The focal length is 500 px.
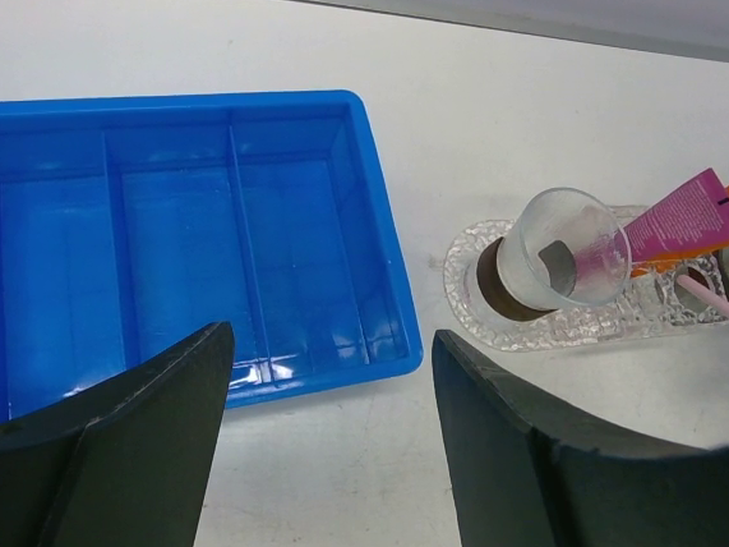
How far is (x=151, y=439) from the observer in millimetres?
90

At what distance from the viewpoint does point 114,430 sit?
7.6 centimetres

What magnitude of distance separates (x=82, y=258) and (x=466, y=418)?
327mm

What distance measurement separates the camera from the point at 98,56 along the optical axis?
40.1 centimetres

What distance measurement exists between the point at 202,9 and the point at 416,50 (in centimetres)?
20.2

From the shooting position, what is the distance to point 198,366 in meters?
0.117

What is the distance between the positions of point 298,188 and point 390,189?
8.1 centimetres

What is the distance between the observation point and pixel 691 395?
0.455 metres

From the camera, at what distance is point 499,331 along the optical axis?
16.56 inches

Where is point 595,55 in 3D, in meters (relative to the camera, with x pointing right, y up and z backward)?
(0.253, 0.238, -0.556)

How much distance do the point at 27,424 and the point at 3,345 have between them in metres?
0.298

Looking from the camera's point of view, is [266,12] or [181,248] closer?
[181,248]

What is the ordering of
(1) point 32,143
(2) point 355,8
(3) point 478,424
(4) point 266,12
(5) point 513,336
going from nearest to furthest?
(3) point 478,424 → (1) point 32,143 → (5) point 513,336 → (4) point 266,12 → (2) point 355,8

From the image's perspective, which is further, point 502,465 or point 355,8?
point 355,8

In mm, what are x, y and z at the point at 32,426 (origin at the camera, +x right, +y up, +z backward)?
(-50, -23, -73)

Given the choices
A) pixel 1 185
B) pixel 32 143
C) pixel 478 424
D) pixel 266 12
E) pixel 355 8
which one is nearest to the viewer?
pixel 478 424

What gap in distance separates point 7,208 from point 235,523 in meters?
0.268

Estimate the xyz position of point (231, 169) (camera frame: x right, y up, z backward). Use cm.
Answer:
(-9.8, 7.7, -36.8)

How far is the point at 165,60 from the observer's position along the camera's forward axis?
416mm

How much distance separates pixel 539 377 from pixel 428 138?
231 millimetres

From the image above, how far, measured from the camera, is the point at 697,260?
392 millimetres

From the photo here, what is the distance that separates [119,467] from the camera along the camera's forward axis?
7.8 centimetres

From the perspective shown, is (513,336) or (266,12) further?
(266,12)
